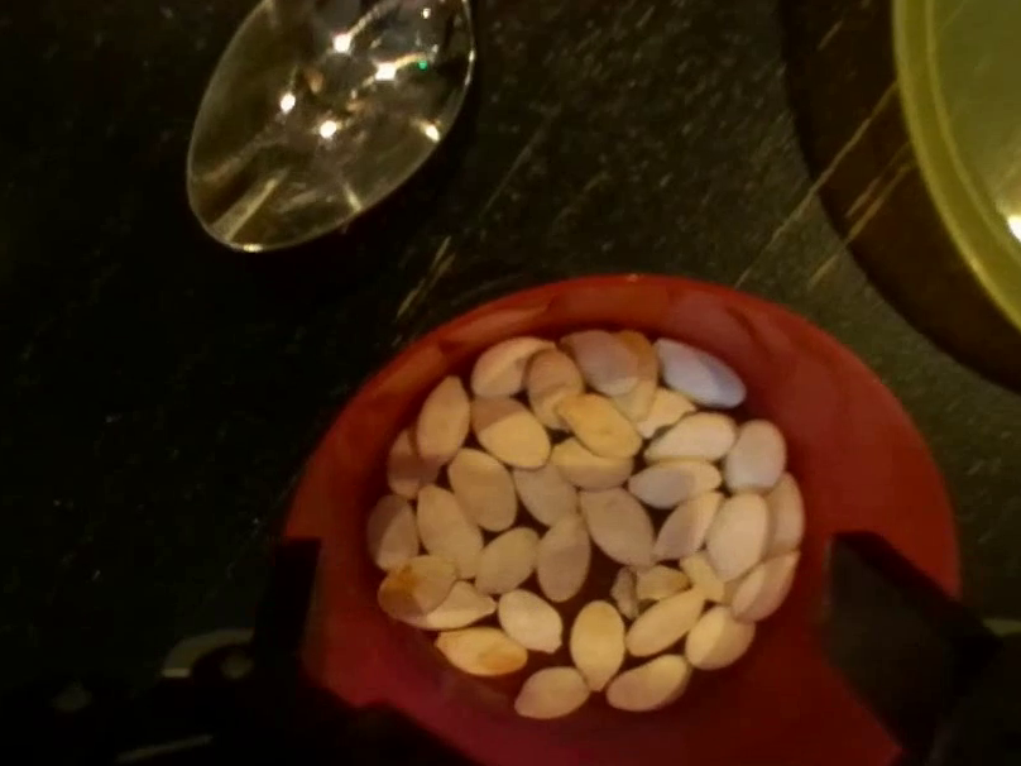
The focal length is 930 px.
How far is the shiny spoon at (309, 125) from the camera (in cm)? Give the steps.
Real span ~ 4.7 cm
Edge pixels: (195, 125), (451, 125)
Span in pixels = 451 - 195 = 256 px
Depth = focal length * real span / span in pixels = 930 * 4.7 / 256 = 17.1 cm
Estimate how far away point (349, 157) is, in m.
0.171
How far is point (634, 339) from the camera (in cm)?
18.6
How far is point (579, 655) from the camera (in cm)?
20.0
